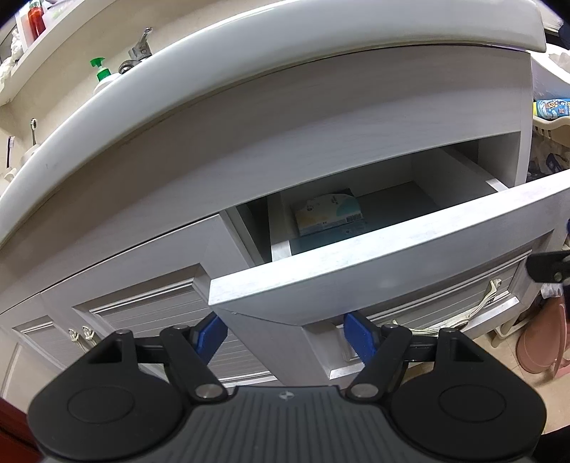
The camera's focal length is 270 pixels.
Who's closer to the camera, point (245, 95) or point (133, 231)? Should be point (245, 95).
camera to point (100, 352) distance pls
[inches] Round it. 3 inches or so.
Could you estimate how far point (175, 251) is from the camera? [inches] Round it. 9 inches from the camera.
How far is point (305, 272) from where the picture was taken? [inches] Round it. About 5 inches.
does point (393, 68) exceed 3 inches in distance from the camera Yes.
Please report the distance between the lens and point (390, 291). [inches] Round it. I'd say 6 inches.
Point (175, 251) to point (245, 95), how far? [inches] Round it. approx 6 inches
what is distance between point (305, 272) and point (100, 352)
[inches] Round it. Approximately 4 inches.
